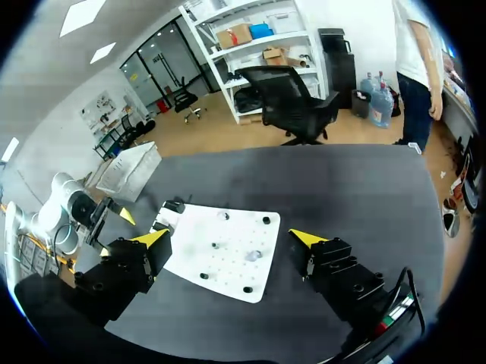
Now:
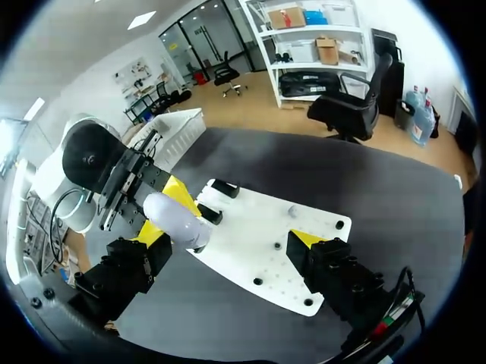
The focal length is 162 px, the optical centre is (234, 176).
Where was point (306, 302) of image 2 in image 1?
[246, 290]
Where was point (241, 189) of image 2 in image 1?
[186, 205]
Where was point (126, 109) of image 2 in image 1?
[95, 146]
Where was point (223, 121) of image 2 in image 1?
[187, 147]
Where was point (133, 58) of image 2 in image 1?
[97, 92]
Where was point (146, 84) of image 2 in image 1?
[112, 118]
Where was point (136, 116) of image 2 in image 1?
[105, 152]
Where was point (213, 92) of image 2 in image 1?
[175, 119]
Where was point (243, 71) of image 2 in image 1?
[201, 94]
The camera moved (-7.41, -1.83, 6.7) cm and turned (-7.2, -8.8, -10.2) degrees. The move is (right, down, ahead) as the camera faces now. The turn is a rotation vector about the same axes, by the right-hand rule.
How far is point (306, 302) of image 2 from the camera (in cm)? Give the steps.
In image 1: (246, 290)
Lens distortion: too large to triangulate
Estimated depth: about 14.6 cm
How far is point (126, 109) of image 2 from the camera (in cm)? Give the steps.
In image 1: (95, 146)
Lens distortion: too large to triangulate
Estimated depth: about 303.7 cm
